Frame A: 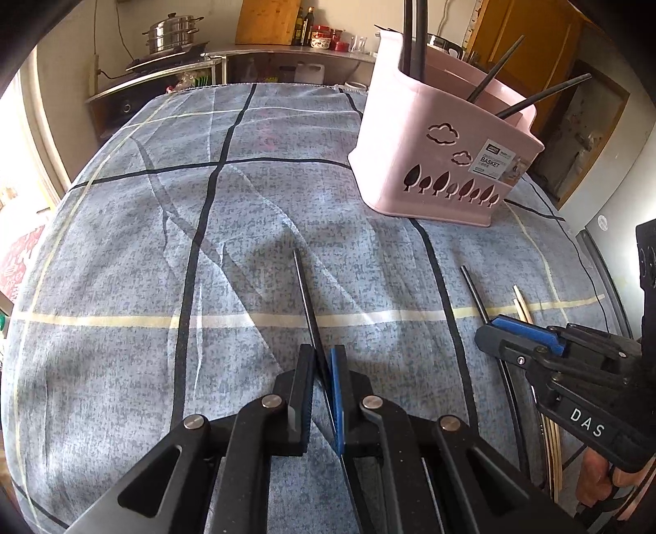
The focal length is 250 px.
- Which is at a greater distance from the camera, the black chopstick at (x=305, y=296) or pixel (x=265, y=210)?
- Pixel (x=265, y=210)
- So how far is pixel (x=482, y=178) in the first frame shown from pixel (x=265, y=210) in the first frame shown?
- Approx. 17.8 cm
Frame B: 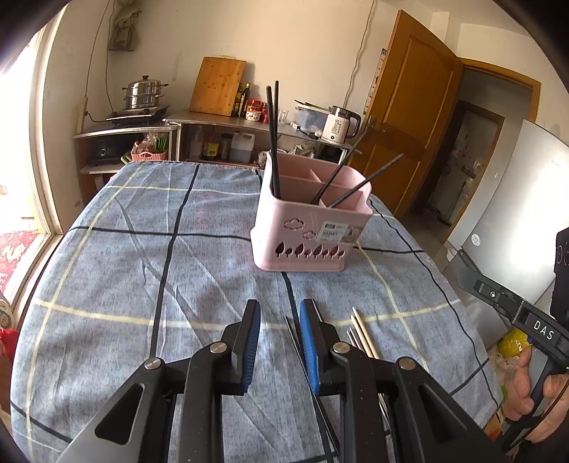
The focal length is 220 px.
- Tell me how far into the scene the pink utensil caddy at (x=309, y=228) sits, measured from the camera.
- Approx. 27.6 cm
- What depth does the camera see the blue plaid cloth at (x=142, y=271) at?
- Approx. 24.3 cm
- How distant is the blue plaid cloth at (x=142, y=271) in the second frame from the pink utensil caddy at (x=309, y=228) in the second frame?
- Approx. 22.6 cm
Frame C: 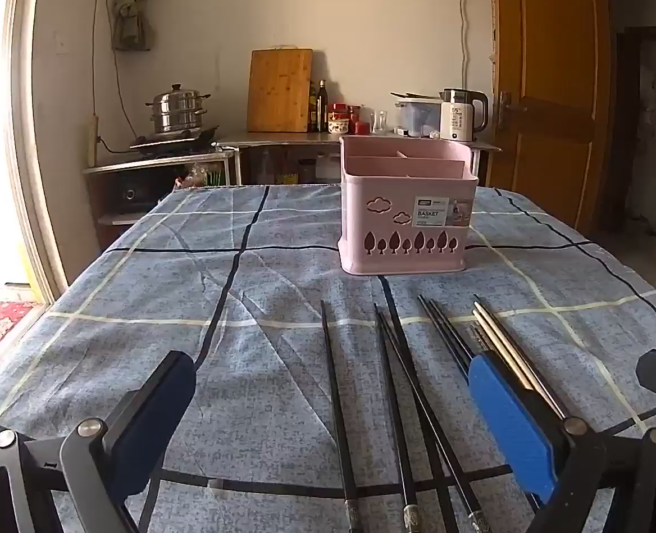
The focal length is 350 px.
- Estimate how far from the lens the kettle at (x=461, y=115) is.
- Approx. 123.9 cm
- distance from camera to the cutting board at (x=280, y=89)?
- Approx. 153.5 cm
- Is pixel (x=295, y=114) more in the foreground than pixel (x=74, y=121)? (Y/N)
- N
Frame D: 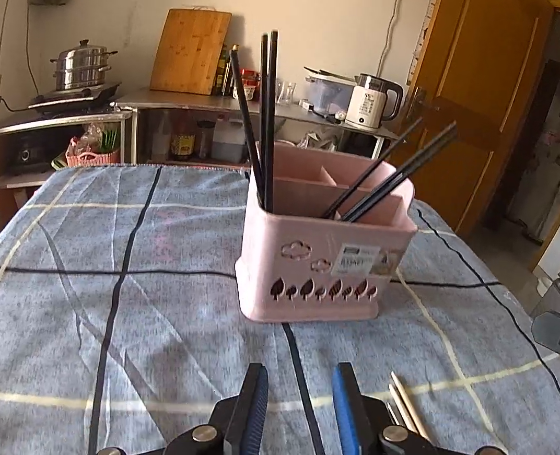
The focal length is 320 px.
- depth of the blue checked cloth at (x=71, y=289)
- Approx. 27.1 cm
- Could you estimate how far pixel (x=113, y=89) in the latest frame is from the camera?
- Approx. 122.2 cm
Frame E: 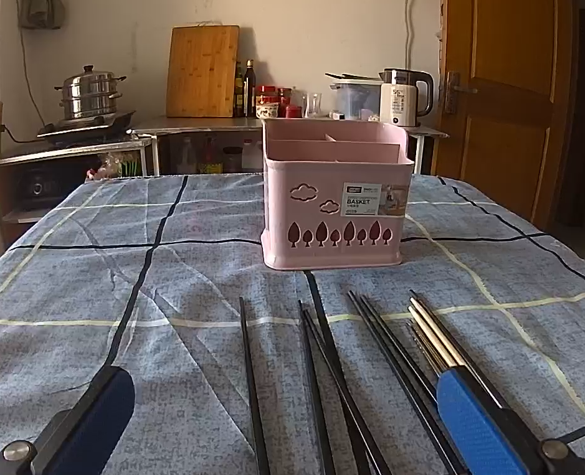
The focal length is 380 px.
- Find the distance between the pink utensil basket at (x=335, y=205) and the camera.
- Approx. 36.8 cm
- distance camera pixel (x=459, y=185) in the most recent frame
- Approx. 70.9 cm
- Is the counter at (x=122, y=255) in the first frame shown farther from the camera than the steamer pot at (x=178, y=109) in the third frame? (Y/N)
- N
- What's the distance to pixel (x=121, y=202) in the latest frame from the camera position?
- Approx. 56.9 cm
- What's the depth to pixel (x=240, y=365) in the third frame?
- Approx. 24.9 cm
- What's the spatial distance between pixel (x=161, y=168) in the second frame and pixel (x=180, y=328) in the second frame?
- Approx. 42.9 cm
